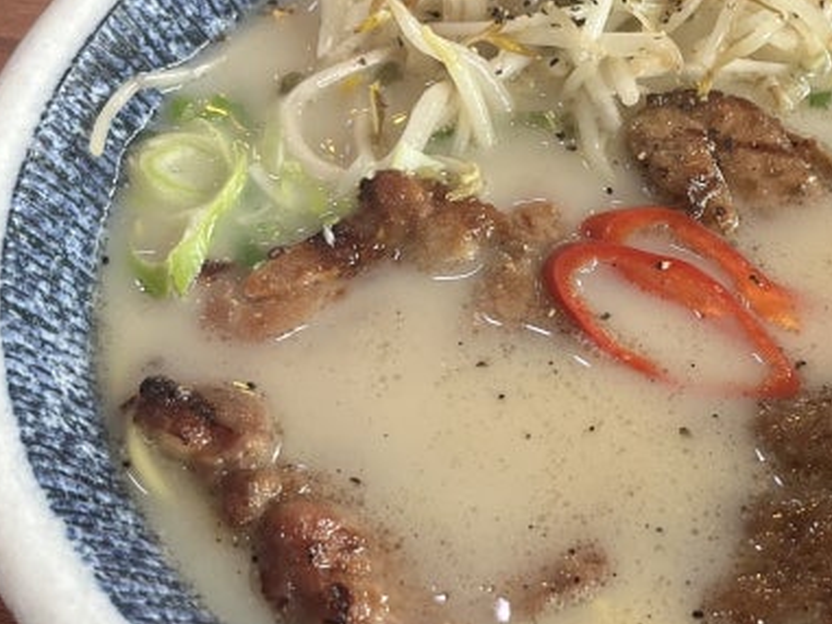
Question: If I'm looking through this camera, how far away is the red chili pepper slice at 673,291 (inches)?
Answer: 11.8 inches

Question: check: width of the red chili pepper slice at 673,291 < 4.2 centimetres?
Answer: Yes

